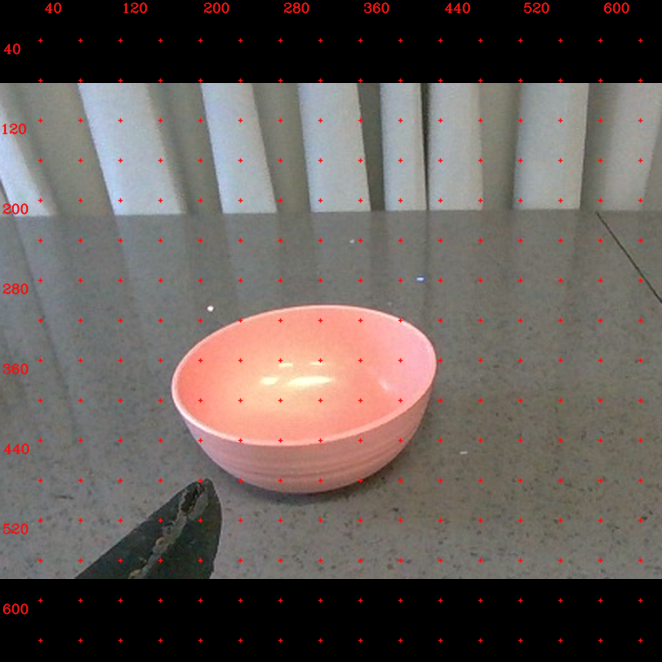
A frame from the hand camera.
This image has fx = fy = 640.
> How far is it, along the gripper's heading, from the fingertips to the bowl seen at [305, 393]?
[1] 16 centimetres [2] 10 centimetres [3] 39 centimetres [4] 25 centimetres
4
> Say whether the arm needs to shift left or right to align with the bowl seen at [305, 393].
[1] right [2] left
2
